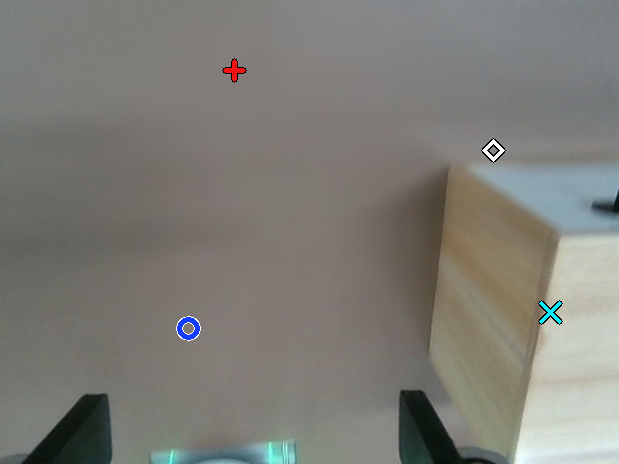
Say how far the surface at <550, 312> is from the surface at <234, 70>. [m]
Approx. 0.349 m
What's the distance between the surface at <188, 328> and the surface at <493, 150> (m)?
Approx. 0.401 m
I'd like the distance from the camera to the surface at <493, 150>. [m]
Approx. 0.543 m
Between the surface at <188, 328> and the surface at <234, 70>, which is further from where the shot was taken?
The surface at <188, 328>
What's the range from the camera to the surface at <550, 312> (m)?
Approx. 0.382 m
